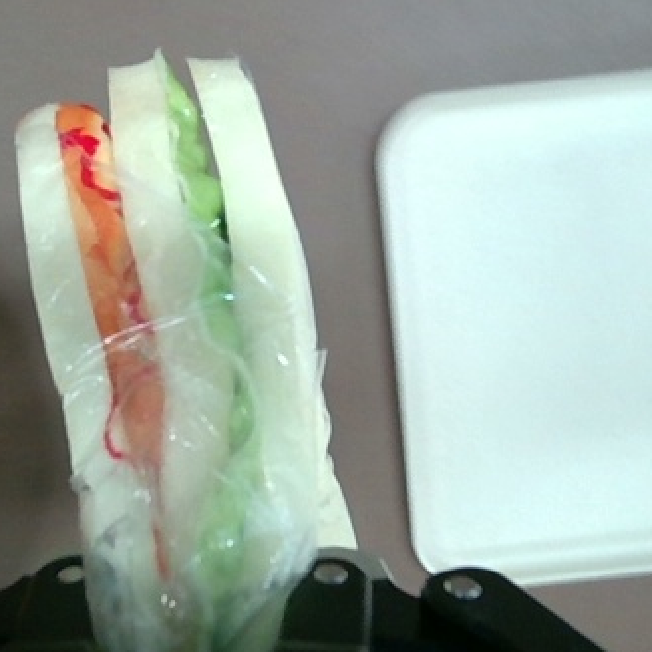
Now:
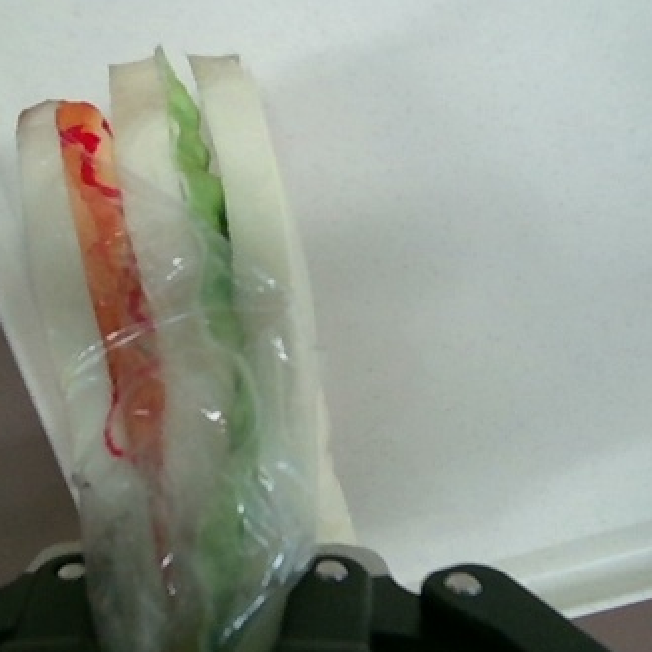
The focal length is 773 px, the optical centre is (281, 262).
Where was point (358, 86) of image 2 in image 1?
[608, 251]
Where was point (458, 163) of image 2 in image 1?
[650, 300]
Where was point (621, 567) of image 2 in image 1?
out of view
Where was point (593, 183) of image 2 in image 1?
out of view
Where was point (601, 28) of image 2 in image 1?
out of view
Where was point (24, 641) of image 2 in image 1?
on the gripper
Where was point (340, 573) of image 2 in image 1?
on the gripper
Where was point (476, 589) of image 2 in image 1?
on the gripper
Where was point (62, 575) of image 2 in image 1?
on the gripper
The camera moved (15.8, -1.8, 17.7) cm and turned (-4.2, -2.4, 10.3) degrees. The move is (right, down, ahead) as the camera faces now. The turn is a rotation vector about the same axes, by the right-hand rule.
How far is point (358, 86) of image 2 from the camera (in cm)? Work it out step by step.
Same point in image 1: (608, 251)
Lens distortion: small
Without the rotation = (608, 251) rotated by (4.2, 2.4, -10.3) degrees = (636, 131)
Parallax in x = 636 − 358 = 278 px
Pixels from centre = 636 − 281 = 355 px
Depth = (focal length × move right − pixels from centre × move ahead) / parallax = (773 × 15.8 − 355 × 17.7) / 278 = (12213.4 − 6283.5) / 278 = 5929.9 / 278 = 21.3 cm
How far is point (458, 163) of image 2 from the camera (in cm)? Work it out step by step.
Same point in image 1: (650, 300)
Lens distortion: small
Without the rotation = (650, 300) rotated by (4.2, 2.4, -10.3) degrees = (687, 173)
Parallax in x = 687 − 458 = 229 px
Pixels from centre = 687 − 281 = 406 px
Depth = (focal length × move right − pixels from centre × move ahead) / parallax = (773 × 15.8 − 406 × 17.7) / 229 = (12213.4 − 7186.2) / 229 = 5027.2 / 229 = 22.0 cm
